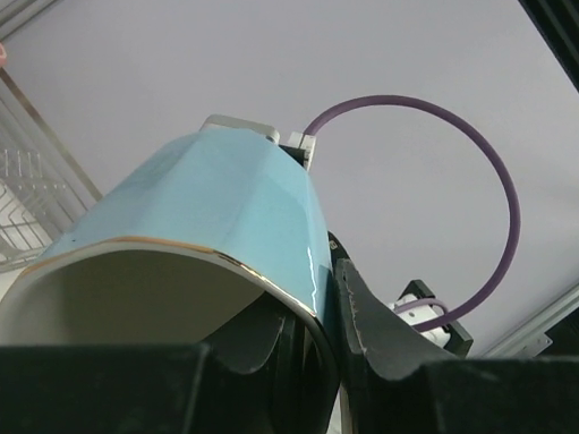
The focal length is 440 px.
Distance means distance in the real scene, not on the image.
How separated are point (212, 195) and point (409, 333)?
58 millimetres

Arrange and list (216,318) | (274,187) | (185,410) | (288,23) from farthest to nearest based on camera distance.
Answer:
1. (288,23)
2. (216,318)
3. (274,187)
4. (185,410)

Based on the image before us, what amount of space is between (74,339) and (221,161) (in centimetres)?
6.5

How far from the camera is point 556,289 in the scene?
2.748 ft

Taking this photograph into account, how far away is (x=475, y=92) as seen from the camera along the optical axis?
0.805m

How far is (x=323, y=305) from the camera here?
104 millimetres

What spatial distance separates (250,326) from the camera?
89mm

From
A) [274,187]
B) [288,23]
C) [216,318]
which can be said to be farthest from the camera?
[288,23]

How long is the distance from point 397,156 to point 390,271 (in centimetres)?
21.6

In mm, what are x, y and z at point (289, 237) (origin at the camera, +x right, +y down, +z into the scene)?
(0, 5, 114)

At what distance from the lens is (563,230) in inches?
32.61

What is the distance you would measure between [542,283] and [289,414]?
0.902m

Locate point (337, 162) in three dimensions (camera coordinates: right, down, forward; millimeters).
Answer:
(88, -101, 816)

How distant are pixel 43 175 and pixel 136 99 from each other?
8.22 inches

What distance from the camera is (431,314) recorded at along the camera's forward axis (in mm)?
469

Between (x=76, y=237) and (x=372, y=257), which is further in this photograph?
(x=372, y=257)

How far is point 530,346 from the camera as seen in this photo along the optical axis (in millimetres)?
850

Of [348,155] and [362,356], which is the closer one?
[362,356]

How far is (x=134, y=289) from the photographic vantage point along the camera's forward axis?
14.1cm

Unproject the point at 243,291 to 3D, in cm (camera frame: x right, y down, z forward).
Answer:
(-1.6, 2.5, 15.2)

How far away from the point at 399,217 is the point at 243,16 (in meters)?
0.463

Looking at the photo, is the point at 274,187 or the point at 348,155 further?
the point at 348,155

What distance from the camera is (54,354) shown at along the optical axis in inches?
1.39
